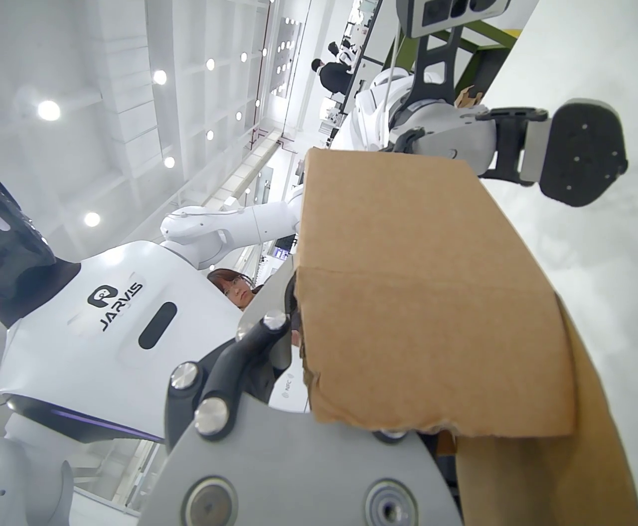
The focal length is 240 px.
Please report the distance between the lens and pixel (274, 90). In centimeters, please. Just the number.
651.0
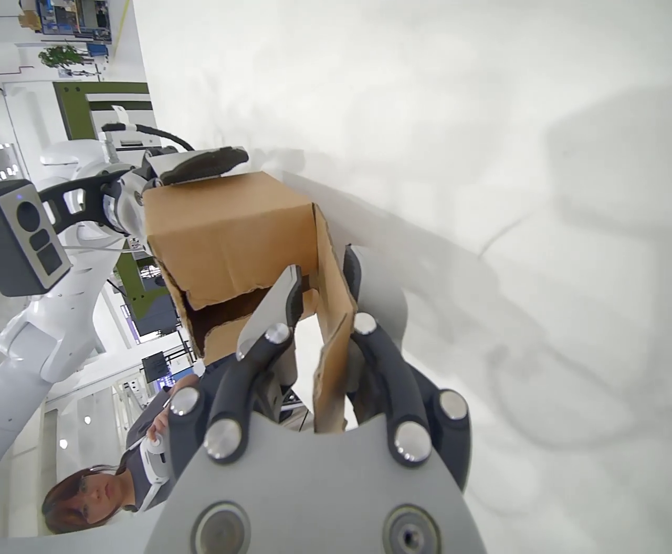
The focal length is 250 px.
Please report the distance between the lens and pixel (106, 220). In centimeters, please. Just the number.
23.0
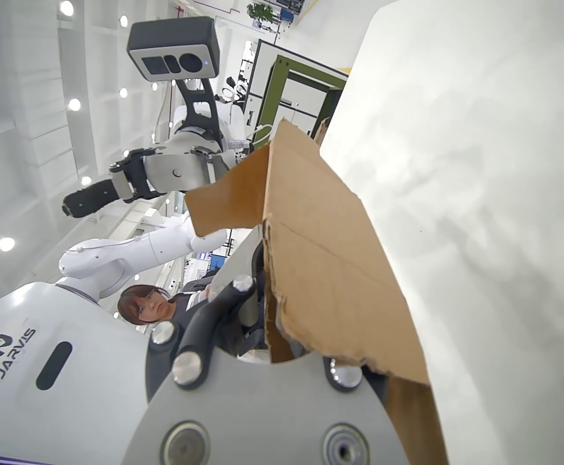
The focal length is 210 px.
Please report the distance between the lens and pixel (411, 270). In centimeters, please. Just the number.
25.0
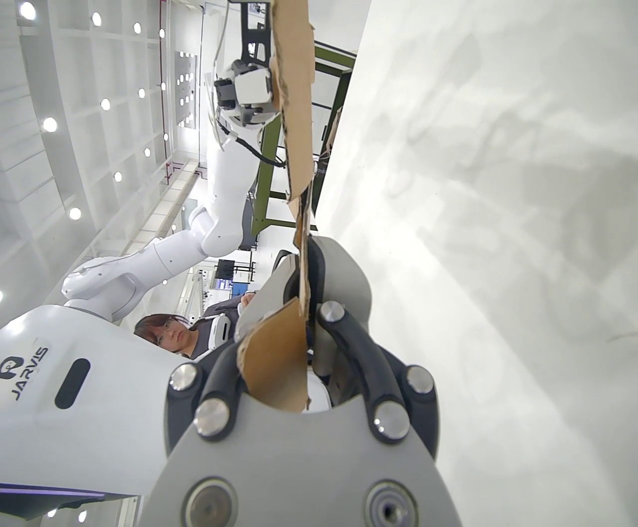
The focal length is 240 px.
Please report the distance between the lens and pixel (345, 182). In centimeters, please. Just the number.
55.8
